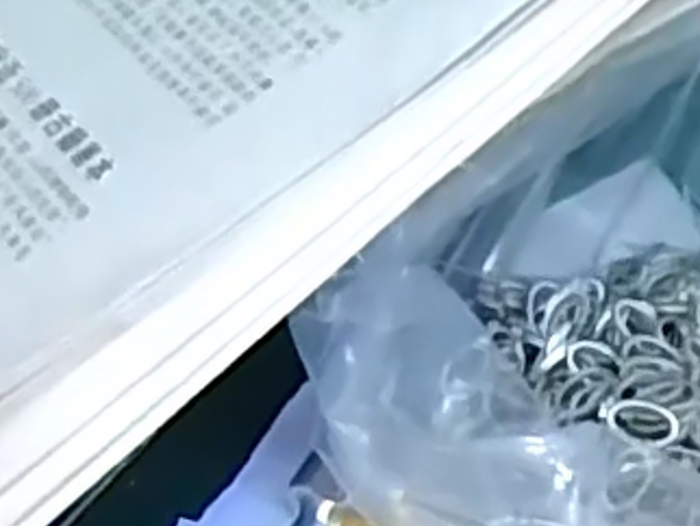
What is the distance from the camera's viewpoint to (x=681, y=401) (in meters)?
0.271

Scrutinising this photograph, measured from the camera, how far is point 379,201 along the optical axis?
0.751 ft

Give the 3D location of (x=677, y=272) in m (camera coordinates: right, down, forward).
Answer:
(0.080, 0.002, 0.301)

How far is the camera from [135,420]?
0.699ft

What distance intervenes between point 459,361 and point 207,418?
6.9 cm

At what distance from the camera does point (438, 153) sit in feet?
0.767

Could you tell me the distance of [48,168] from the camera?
0.237 meters

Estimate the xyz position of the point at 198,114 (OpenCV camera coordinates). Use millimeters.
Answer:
(-28, -27, 239)

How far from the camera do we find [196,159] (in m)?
0.234

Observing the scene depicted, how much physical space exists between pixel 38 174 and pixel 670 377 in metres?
0.142

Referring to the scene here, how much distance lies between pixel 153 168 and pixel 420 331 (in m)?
0.077

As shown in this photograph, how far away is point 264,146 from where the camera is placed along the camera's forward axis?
0.233m

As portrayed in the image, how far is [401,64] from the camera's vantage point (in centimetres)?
23.7

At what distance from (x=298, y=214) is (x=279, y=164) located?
0.011 m

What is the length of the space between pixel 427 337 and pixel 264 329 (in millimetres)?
67

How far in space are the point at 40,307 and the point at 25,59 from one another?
5.8 centimetres

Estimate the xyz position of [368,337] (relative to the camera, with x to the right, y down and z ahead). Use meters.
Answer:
(0.004, 0.016, 0.266)

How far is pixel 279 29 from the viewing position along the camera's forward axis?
0.247 m
